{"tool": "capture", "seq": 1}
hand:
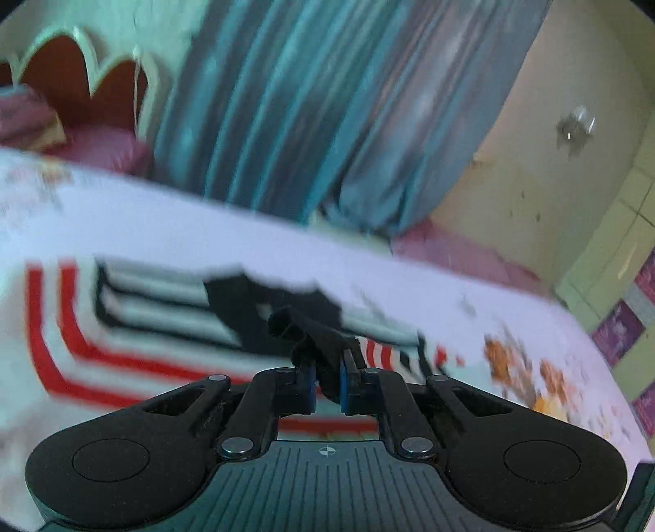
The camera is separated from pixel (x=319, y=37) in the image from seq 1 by 100.8 centimetres.
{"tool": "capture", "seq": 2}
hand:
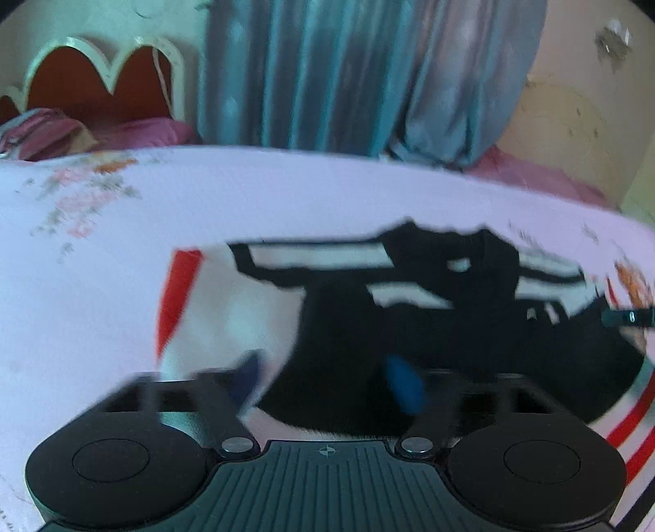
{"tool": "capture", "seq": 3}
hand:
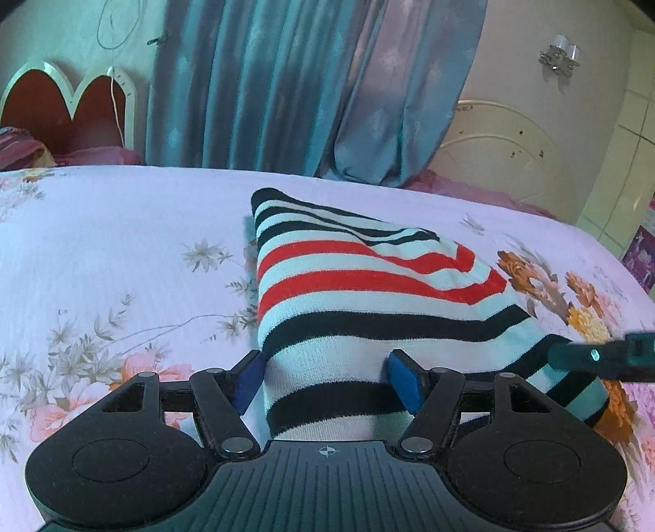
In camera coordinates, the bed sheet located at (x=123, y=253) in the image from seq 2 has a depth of 20.4 centimetres.
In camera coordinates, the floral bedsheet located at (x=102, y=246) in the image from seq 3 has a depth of 23.9 centimetres.
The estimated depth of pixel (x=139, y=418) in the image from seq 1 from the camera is 6.2 centimetres.
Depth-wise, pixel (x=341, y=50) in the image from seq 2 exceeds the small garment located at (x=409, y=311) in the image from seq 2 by 77.8 centimetres.
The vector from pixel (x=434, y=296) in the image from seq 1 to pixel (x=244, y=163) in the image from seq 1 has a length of 115.6 centimetres.
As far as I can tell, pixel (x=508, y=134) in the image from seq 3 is 146.7 centimetres from the camera.
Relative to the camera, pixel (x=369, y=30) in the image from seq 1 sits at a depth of 101.4 centimetres.
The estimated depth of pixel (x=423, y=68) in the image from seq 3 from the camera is 113.3 centimetres.
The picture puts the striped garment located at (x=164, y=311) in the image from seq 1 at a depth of 24.8 centimetres.
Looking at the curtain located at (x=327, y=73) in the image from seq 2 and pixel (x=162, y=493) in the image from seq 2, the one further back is the curtain located at (x=327, y=73) in the image from seq 2.
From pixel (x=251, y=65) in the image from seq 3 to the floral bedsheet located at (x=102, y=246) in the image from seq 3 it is 123.2 centimetres.
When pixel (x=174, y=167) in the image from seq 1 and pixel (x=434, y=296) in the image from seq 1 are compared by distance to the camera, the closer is pixel (x=434, y=296) in the image from seq 1.
